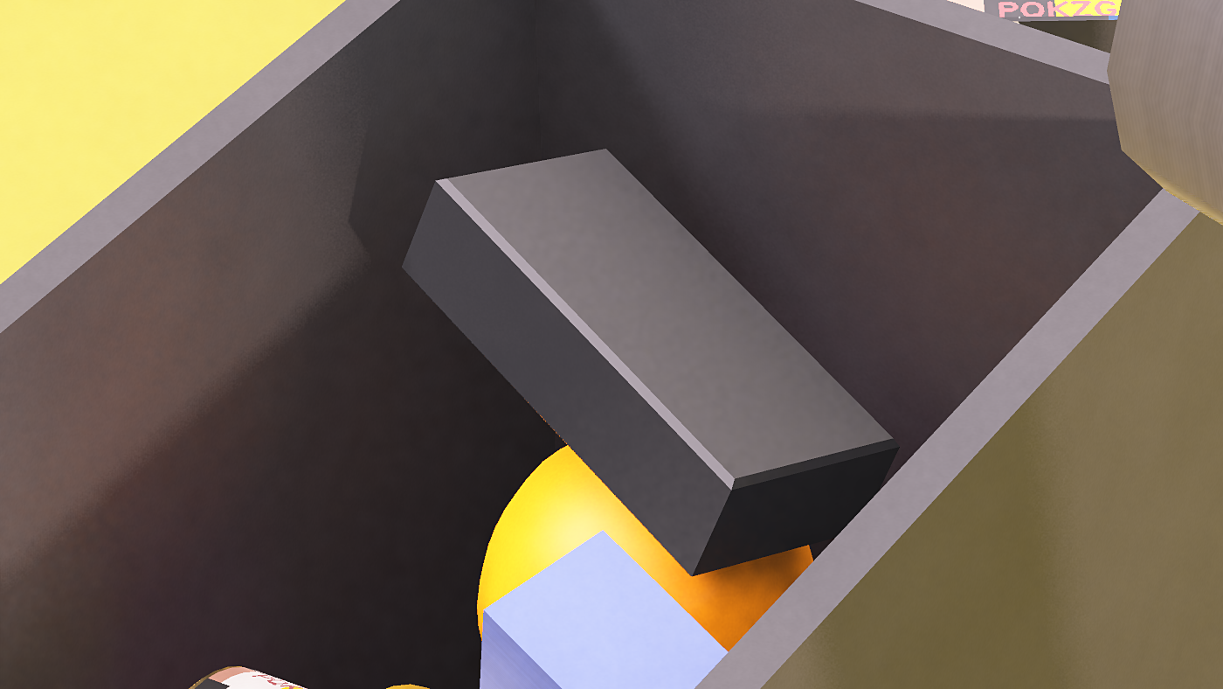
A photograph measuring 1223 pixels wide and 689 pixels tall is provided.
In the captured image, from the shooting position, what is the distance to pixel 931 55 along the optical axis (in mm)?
1074

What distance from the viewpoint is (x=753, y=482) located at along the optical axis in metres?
1.00

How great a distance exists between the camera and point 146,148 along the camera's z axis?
4.664 feet

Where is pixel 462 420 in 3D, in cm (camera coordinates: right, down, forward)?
(-3.6, 1.8, 117.1)

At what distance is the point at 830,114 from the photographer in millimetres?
1101

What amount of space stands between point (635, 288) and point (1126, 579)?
0.12m

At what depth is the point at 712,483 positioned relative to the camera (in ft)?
3.29

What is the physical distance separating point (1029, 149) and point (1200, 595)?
0.11m

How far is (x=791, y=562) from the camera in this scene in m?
1.05

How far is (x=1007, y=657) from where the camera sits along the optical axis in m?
1.00

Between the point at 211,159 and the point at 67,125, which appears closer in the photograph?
the point at 211,159

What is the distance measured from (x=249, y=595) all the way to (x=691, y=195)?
141 mm

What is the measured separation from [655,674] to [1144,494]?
0.464 feet

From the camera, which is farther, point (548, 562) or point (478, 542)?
point (478, 542)

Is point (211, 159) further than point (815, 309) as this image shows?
No

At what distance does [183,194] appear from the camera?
1.03 meters

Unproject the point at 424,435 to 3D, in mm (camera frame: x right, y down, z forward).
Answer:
(-44, 22, 1157)
